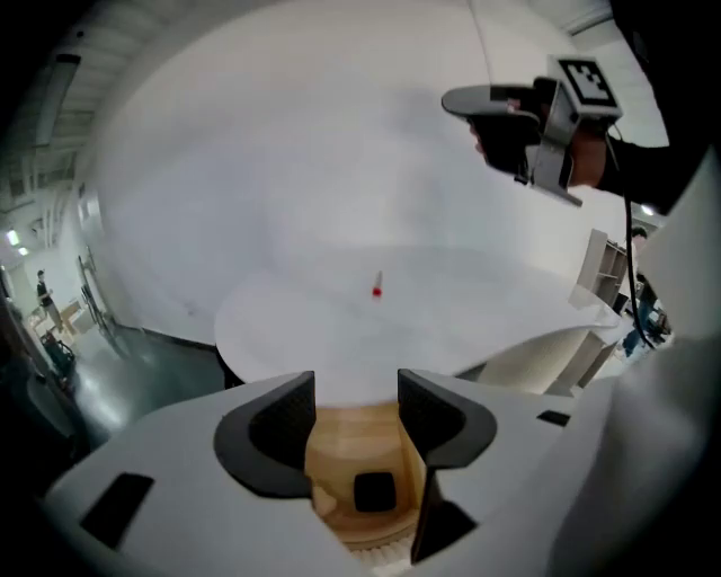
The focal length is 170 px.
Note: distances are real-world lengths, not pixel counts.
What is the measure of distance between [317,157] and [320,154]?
0.015 m

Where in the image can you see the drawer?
[339,450]

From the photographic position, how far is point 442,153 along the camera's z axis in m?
0.516

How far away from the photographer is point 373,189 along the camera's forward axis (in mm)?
599

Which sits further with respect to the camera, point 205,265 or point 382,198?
point 205,265

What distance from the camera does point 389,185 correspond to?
1.933 ft

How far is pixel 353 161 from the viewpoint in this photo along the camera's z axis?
1.802 feet

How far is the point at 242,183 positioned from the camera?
22.54 inches

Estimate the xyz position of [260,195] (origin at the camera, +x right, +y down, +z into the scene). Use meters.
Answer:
(-0.413, -0.393, 0.603)

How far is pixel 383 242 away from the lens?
699 mm

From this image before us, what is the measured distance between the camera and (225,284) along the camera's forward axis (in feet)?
2.642

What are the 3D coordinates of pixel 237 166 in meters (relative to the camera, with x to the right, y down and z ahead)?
(-0.518, -0.524, 0.535)

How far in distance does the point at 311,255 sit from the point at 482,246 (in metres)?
0.794

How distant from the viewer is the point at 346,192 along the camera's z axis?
60.5cm

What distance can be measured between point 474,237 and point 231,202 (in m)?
1.111

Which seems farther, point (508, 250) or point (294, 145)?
point (508, 250)

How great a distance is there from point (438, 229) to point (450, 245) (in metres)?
0.093
